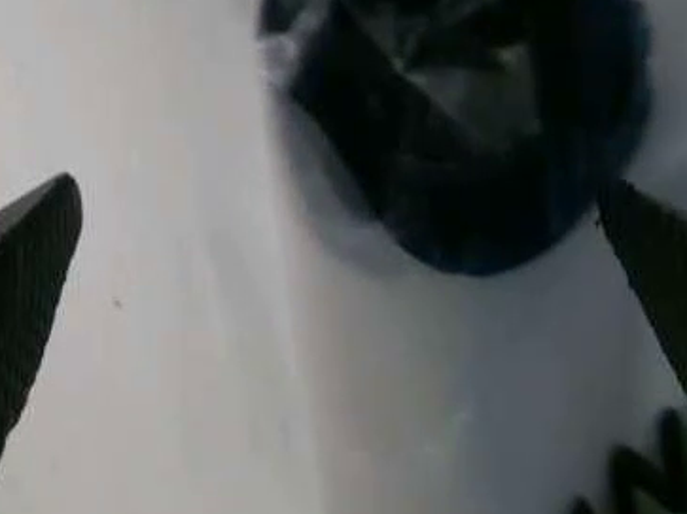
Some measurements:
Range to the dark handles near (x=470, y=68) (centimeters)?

12.6 centimeters

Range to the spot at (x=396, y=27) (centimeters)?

12.5 centimeters

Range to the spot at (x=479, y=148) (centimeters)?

12.9 centimeters

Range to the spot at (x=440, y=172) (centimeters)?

13.2 centimeters

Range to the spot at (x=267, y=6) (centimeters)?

13.0 centimeters

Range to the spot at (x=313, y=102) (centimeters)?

13.6 centimeters

